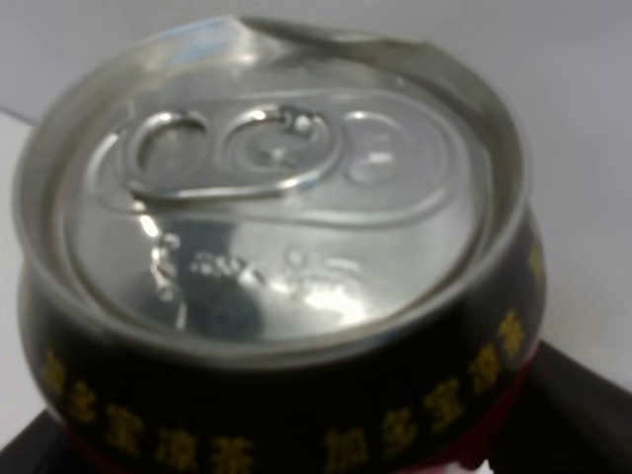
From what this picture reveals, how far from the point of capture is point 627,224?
0.307 metres

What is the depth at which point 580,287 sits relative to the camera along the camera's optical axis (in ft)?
1.115

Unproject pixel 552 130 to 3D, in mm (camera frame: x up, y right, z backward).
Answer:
(57, 124, -311)

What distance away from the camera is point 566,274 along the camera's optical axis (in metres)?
0.338

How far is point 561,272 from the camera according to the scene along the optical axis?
339 millimetres

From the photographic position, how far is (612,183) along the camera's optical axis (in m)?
0.298

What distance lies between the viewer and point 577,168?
302mm

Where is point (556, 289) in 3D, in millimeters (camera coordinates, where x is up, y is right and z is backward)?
(-29, 141, -347)

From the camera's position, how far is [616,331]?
34.6cm

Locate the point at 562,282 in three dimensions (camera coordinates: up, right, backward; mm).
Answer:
(-24, 142, -343)

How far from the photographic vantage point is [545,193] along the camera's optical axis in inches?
12.44

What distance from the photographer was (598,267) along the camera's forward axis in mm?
327
